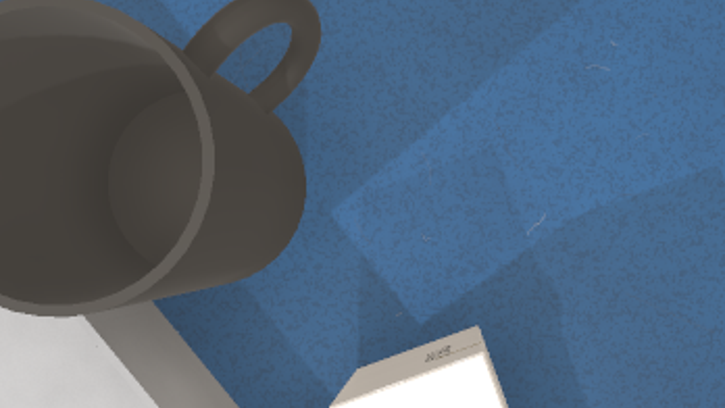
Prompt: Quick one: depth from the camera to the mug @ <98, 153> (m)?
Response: 0.30 meters

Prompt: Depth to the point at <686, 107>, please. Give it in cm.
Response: 28 centimeters

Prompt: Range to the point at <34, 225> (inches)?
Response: 10 inches

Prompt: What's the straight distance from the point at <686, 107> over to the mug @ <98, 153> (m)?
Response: 0.23 meters

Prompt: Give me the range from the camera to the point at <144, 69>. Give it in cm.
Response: 27 centimeters

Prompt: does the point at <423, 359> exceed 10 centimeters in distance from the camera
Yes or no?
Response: Yes

